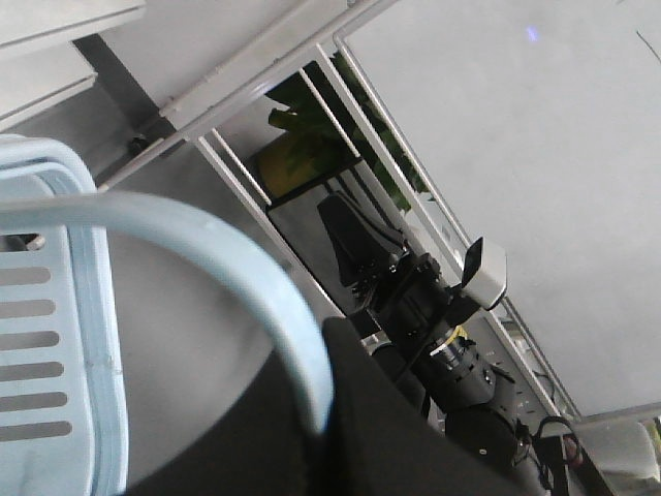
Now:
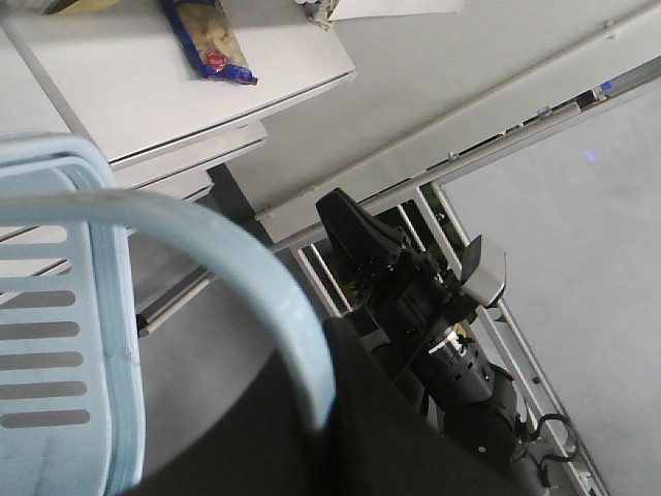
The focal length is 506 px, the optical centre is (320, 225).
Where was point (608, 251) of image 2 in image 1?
[526, 95]
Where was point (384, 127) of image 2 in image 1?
out of view
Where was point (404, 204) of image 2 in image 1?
[306, 67]
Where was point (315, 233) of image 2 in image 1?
[215, 113]
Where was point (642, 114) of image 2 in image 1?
out of view
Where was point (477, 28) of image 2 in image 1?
out of view
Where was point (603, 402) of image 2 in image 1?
[529, 259]
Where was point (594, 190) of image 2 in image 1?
[508, 24]
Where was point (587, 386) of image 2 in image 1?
[512, 245]
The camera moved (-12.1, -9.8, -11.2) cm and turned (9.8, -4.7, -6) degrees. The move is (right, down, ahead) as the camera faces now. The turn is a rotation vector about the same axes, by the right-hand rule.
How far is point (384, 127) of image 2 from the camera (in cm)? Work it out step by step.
Same point in image 1: out of view, so can't triangulate
Estimated depth: about 157.7 cm
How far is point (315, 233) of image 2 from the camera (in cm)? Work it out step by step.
Same point in image 1: (215, 113)
Lens distortion: small
With the camera's turn undone = (215, 113) rotated by (-9.8, 4.7, 6) degrees = (267, 194)
Disparity in x = 267 - 315 = -48 px
Pixels from centre = 267 - 320 = -53 px
Depth = (focal length * move right - pixels from centre * move ahead) / disparity = (506 * (-12.1) - (-53) * (-11.2)) / (-48) = (-6122.6 - 593.6) / (-48) = -6716.2 / (-48) = 139.9 cm
